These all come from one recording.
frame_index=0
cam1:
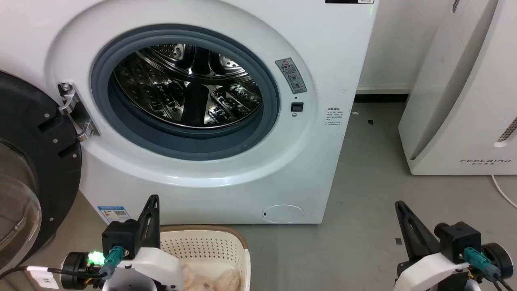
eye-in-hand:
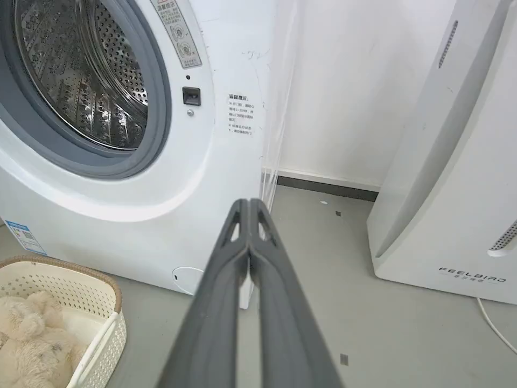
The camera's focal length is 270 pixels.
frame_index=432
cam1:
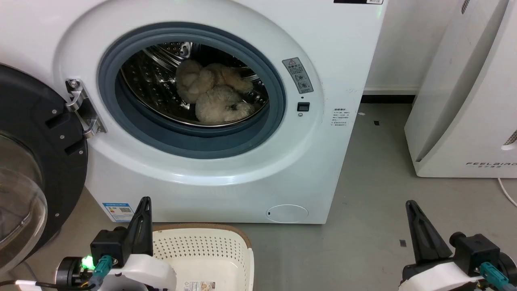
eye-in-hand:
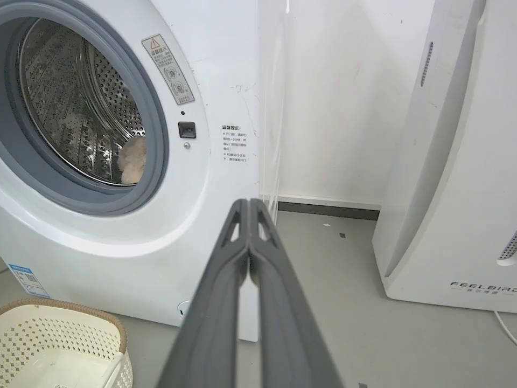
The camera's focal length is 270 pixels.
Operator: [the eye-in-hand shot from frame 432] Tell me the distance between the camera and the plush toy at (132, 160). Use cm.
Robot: 61
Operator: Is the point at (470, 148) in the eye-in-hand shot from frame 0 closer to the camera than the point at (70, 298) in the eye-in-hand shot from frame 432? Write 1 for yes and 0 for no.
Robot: 1
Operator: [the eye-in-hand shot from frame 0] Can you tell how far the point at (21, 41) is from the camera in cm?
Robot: 42
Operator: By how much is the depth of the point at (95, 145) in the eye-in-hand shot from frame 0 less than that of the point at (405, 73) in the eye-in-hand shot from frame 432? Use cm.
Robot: 17
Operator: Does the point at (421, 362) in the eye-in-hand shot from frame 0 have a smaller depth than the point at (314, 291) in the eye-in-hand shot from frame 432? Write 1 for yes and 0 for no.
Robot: 1
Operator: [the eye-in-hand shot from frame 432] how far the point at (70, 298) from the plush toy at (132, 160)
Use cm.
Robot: 37
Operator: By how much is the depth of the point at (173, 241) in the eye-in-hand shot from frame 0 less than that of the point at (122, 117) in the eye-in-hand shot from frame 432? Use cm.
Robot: 18
